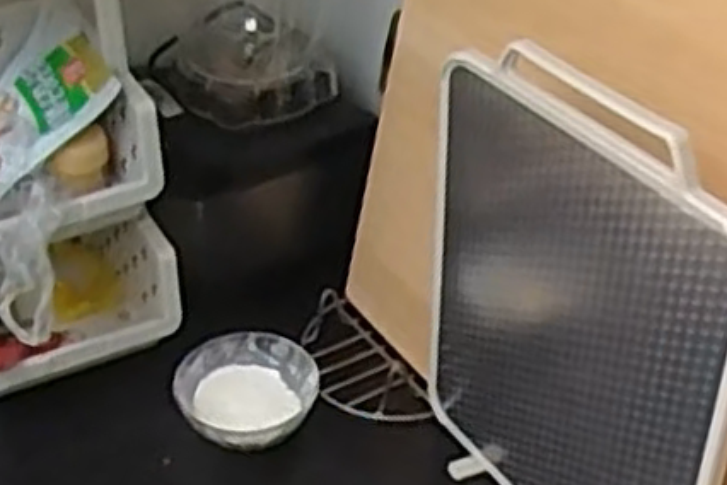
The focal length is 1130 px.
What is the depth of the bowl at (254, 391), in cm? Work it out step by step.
Edges: (171, 391), (319, 391)
Actual size ~ 12.8 cm
Size in pixels = 319 - 171 = 148 px
Depth = focal length * actual size / size in pixels = 1130 * 12.8 / 148 = 97.7 cm
